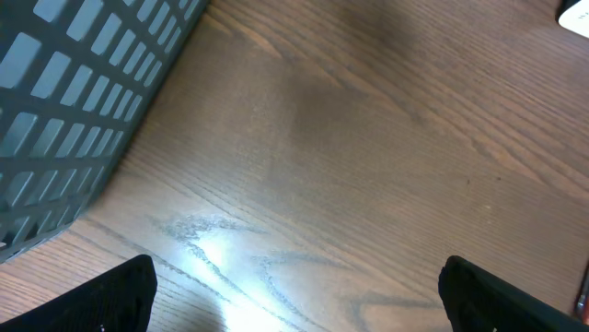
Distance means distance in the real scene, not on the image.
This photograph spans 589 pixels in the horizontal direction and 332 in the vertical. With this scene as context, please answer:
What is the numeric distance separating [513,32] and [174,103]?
407 mm

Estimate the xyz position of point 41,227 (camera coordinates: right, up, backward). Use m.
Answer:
(-0.199, -0.047, -0.231)

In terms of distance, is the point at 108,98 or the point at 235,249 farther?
the point at 235,249

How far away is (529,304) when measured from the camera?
0.06 metres

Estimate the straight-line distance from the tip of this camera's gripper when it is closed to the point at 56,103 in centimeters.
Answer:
17.5

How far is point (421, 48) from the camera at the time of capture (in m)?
0.35

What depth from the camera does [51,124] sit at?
17.9 centimetres

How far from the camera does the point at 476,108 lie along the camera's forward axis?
351 millimetres

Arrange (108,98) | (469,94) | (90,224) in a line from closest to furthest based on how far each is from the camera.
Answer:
(108,98)
(90,224)
(469,94)

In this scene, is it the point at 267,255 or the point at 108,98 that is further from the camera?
the point at 267,255

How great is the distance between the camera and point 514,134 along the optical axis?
354 millimetres

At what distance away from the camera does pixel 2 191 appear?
0.17m

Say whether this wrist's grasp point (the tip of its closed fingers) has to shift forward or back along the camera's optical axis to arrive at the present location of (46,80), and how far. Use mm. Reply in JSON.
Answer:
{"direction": "forward", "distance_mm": 62}

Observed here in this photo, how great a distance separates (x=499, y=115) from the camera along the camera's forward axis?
0.35m

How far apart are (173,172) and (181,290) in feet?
0.43

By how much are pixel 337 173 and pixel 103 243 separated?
269 mm

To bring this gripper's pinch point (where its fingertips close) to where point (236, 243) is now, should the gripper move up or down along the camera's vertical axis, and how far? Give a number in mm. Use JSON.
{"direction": "down", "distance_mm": 52}

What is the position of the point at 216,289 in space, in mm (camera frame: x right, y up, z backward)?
(-89, -136, -331)

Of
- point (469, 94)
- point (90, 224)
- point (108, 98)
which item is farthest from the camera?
point (469, 94)

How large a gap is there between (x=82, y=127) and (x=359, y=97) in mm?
265

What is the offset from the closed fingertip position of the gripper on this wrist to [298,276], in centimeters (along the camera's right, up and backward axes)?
(0.3, -8.9, -24.1)

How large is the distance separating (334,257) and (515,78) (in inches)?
11.94

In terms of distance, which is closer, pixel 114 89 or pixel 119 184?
pixel 114 89

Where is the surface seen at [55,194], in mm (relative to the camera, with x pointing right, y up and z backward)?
(-182, -21, -224)

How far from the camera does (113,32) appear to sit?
18.9cm

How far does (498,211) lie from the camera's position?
352 millimetres

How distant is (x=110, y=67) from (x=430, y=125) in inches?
12.56
